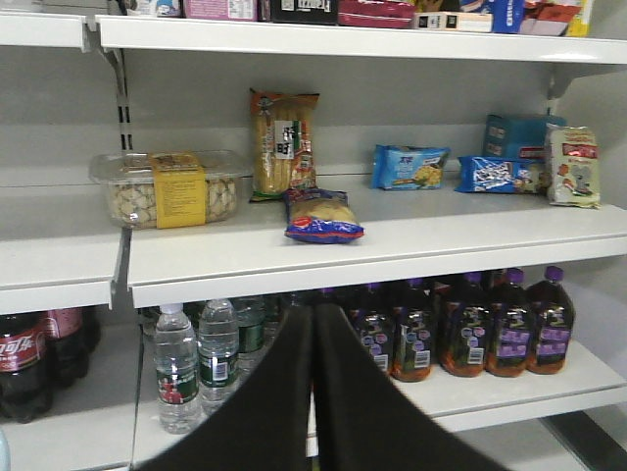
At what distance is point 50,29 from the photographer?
1.599ft

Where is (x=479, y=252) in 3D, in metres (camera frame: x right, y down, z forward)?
(0.247, 0.049, 0.722)

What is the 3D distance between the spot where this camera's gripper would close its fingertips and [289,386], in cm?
4.0

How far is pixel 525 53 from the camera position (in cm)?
62.8

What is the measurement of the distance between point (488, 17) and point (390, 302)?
1.568ft

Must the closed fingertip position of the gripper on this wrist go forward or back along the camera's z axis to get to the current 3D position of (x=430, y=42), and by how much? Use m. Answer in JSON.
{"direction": "forward", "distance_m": 0.463}

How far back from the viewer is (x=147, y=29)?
493 mm

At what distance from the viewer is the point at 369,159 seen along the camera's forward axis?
1.02 meters

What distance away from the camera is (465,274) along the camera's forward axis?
89.1 centimetres

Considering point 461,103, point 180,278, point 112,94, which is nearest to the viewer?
point 180,278

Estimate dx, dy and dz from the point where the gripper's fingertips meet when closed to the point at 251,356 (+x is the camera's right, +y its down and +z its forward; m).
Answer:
(-0.107, 0.209, 0.728)

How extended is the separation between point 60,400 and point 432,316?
2.110ft

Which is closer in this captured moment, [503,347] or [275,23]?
[275,23]

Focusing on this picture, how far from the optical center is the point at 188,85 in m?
0.87

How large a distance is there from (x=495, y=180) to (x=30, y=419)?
0.92 metres

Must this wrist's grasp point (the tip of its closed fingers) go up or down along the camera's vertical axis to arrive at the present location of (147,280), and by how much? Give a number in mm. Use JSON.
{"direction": "down", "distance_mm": 43}

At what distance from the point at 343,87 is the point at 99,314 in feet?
2.17

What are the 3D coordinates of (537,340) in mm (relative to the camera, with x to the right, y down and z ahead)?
(406, 220, 886)

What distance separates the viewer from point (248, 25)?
520mm

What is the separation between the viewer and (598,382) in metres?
0.91

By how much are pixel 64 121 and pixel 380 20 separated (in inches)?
22.06

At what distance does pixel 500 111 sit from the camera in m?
1.07

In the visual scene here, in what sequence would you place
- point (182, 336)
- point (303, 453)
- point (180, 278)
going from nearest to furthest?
point (303, 453) → point (180, 278) → point (182, 336)

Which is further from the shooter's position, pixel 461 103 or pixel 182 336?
pixel 461 103

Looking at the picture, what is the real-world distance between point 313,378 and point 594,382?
996mm

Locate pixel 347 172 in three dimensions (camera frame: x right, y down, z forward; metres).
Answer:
(0.072, -0.099, 1.016)

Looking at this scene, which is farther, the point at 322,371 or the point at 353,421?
the point at 322,371
